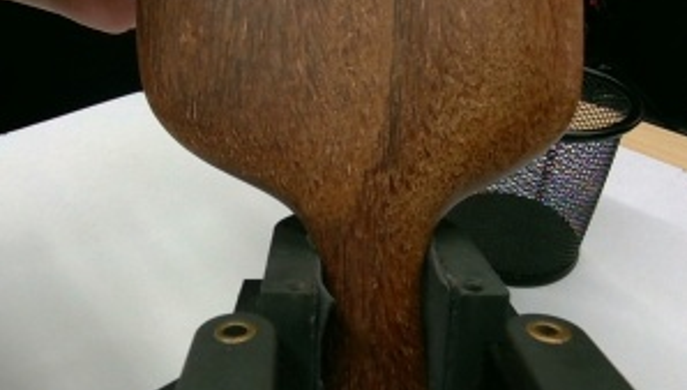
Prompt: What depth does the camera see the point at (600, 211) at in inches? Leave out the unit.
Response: 13.2

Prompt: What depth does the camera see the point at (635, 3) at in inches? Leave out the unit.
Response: 65.6

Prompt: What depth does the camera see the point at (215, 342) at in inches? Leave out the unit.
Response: 2.5

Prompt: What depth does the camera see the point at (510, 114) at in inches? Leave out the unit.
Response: 3.2

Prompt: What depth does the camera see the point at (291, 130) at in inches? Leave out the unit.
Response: 3.1

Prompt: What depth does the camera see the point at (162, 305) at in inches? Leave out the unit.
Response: 10.5

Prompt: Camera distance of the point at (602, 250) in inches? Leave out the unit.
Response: 12.0

